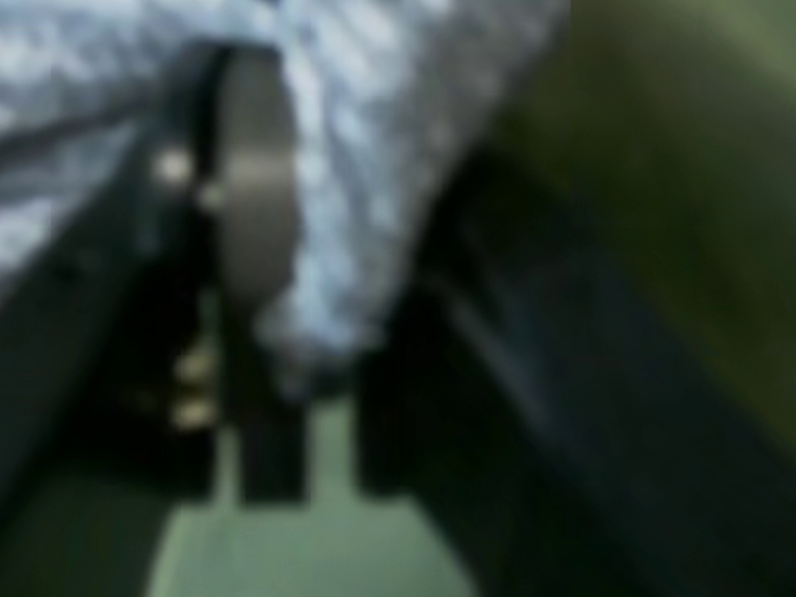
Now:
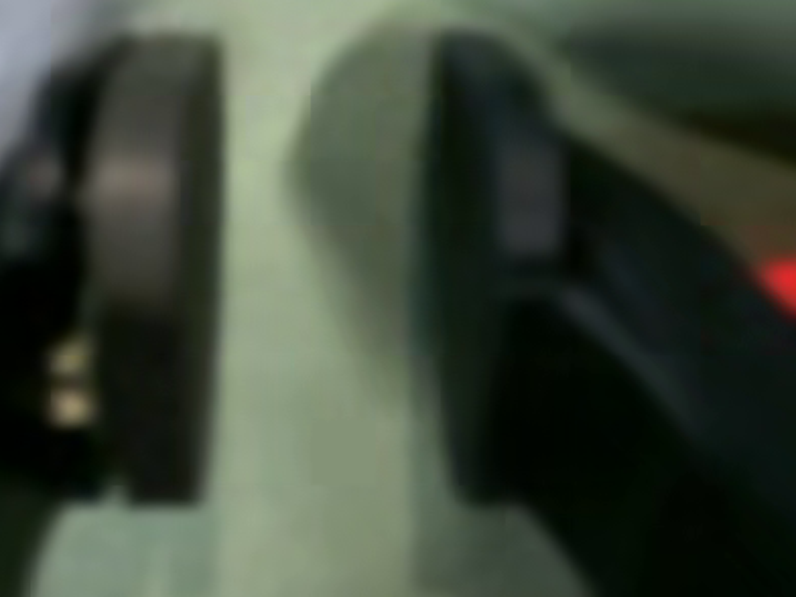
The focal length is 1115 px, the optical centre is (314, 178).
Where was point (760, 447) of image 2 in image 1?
on the gripper
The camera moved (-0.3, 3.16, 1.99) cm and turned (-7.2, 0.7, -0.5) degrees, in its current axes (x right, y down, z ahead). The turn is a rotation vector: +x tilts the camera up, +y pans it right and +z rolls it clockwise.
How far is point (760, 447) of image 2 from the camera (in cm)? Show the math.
In image 1: it moves with the camera, so can't triangulate
Estimated depth ≈ 6.4 cm
